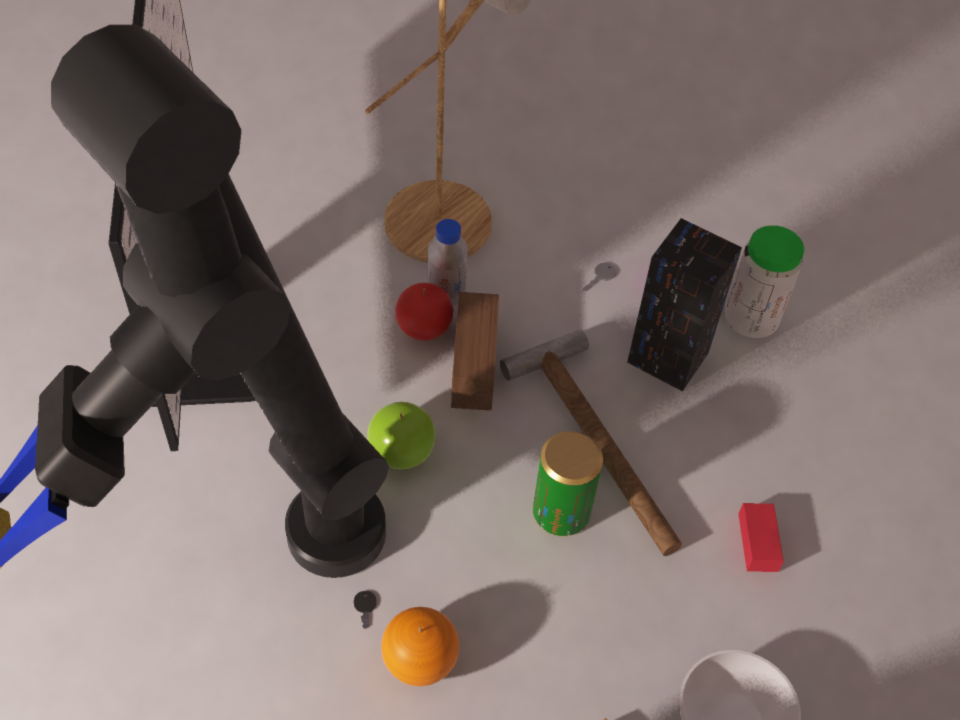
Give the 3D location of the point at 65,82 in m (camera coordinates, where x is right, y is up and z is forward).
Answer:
(-0.258, 0.172, 0.780)

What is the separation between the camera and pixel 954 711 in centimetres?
130.3

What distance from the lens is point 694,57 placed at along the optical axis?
1891 mm

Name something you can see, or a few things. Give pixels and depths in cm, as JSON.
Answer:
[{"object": "hammer", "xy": [593, 427], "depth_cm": 146.2}]

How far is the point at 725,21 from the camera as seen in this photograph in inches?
76.53

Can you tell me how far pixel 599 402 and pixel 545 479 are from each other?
21.4cm

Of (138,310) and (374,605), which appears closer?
(138,310)

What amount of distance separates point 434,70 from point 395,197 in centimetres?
27.5

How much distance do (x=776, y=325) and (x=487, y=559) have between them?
48.4 cm

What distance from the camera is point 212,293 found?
858 mm

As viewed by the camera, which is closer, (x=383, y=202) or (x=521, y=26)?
(x=383, y=202)

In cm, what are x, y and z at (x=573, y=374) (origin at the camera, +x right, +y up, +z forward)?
(11.4, -1.8, 153.6)

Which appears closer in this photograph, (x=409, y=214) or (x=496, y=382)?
(x=496, y=382)

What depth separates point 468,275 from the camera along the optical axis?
1622 millimetres

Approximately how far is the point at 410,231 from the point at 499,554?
1.556 feet

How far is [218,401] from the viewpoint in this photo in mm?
1484

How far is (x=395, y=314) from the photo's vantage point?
1539 millimetres

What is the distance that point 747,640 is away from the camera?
1340mm
